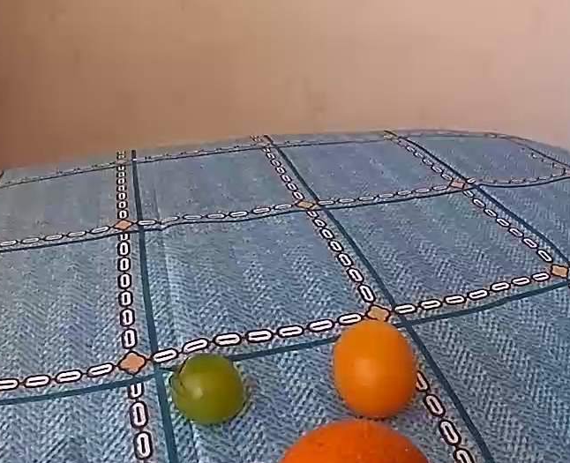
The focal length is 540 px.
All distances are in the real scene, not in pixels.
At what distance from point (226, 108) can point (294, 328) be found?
0.920 meters

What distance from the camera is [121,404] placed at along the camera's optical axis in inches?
8.73

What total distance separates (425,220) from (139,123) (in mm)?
859

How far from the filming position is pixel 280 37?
1.079 metres

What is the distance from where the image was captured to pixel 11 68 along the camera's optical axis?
964 millimetres

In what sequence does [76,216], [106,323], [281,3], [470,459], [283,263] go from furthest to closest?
[281,3] → [76,216] → [283,263] → [106,323] → [470,459]

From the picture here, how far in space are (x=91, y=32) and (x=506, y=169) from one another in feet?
2.803

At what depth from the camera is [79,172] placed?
1.440 feet

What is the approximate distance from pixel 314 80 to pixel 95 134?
468 millimetres

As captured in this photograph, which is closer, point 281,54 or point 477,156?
point 477,156

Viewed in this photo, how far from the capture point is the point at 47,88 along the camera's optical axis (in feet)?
3.300

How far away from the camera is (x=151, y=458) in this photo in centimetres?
19.8

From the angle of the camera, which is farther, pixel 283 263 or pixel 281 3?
pixel 281 3

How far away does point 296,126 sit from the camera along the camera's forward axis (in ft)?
3.865

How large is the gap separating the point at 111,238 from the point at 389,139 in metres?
0.294

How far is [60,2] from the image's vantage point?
93.4 centimetres

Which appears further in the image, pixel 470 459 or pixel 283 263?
pixel 283 263

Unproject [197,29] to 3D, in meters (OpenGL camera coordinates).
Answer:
(-0.180, 0.410, -1.032)

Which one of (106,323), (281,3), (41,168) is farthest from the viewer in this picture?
(281,3)

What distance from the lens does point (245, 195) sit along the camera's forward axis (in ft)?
1.310

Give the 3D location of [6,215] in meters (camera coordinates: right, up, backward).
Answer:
(-0.205, 0.021, -0.366)

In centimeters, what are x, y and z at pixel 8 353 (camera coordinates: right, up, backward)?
(-14.0, -5.3, -24.2)

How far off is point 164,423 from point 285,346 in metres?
0.072
